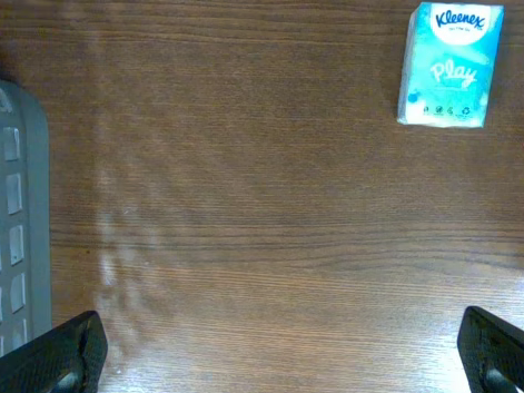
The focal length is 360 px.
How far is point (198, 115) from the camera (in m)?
0.278
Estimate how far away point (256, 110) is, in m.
0.273
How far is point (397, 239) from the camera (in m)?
0.282
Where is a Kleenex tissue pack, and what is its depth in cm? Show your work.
Location: (455, 29)
Endpoints: (405, 58), (492, 70)
Size in the image = √((492 - 405)² + (70 - 58)²) = 88 px
True size ≈ 5.5 cm
Depth = focal length · true size / size in the image = 360 · 5.5 / 88 = 22.5 cm
